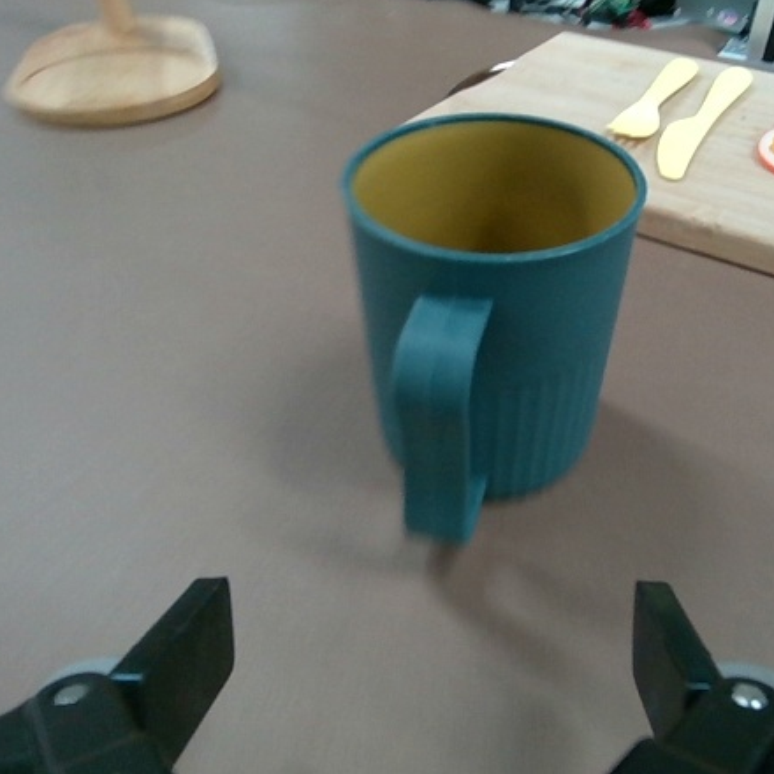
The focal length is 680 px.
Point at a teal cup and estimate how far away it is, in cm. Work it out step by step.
Location: (495, 222)
Opposite edges: (483, 114), (541, 488)
Apparent size = √((541 - 483)² + (488 - 114)²) = 378 px
Real size ≈ 11.9 cm
Depth = focal length × real size / apparent size = 680 × 11.9 / 378 = 21.4 cm
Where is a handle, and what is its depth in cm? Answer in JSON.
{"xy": [440, 338], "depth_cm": 15.3}
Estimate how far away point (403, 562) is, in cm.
20.6
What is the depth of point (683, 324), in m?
0.293
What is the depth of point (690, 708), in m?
0.112
